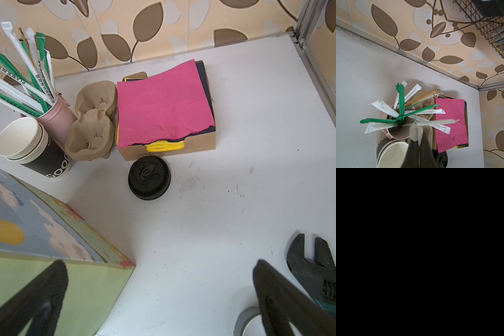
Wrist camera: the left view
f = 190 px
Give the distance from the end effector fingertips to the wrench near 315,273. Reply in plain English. From the end effector fingertips to the wrench near 315,273 it is 11.4 in.
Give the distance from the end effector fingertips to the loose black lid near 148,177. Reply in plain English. From the end effector fingertips to the loose black lid near 148,177 it is 11.2 in.
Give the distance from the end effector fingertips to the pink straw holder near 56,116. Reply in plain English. From the end effector fingertips to the pink straw holder near 56,116 it is 16.5 in.
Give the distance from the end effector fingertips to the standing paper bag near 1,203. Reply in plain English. From the end effector fingertips to the standing paper bag near 1,203 it is 6.2 in.
